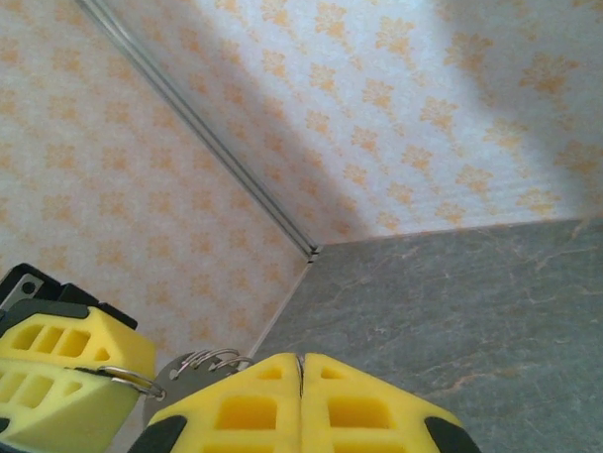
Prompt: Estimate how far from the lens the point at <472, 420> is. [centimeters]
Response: 42.8 centimeters.

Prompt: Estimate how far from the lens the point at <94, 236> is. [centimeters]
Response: 73.0 centimeters.

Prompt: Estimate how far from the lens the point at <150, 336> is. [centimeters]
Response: 77.7 centimeters.

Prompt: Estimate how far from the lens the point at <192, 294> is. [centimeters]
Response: 83.5 centimeters.

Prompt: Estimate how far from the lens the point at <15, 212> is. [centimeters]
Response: 65.9 centimeters.

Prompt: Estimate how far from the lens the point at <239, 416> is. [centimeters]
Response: 7.2 centimeters.

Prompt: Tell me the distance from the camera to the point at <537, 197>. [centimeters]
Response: 55.9 centimeters.

